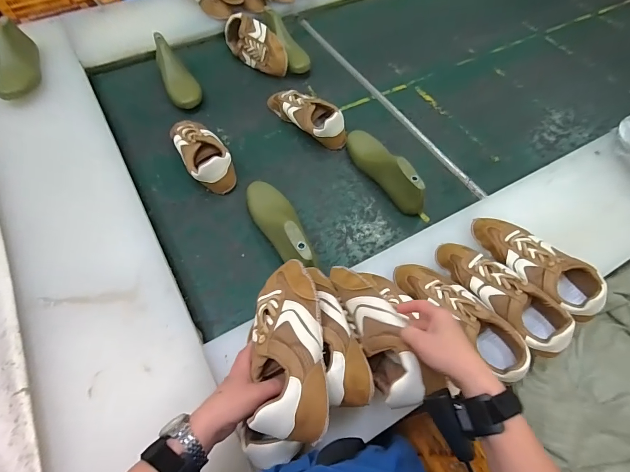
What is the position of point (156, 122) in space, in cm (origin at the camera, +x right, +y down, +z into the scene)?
(-38.4, -27.6, 88.3)

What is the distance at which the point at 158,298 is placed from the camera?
23.20 inches

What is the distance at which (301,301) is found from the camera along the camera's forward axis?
0.455m

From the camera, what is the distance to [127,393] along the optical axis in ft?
1.683

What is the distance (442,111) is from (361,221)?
423mm

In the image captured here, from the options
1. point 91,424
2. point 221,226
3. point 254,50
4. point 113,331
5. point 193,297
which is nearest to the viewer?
point 91,424

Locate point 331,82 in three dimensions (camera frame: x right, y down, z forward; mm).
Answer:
(46, -417, 975)

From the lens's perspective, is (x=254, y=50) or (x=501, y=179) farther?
(x=254, y=50)

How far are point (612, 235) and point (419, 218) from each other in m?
0.373

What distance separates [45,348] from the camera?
531 millimetres

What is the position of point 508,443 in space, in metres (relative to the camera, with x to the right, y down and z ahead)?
(0.180, 0.193, 0.311)

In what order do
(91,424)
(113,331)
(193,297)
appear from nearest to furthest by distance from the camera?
1. (91,424)
2. (113,331)
3. (193,297)

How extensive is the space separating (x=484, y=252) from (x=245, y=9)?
961 millimetres

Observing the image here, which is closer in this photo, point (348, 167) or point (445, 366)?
point (445, 366)

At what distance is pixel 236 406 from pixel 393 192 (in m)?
0.519

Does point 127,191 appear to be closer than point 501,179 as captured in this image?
Yes

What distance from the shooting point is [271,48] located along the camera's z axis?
3.102 ft

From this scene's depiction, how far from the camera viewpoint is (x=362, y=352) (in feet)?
1.450

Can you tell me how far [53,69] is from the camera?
3.012 ft

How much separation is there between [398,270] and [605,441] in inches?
17.65

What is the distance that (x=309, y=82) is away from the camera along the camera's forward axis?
3.191 ft

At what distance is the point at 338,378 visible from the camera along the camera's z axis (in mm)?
410

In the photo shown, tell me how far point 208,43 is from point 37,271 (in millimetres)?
791
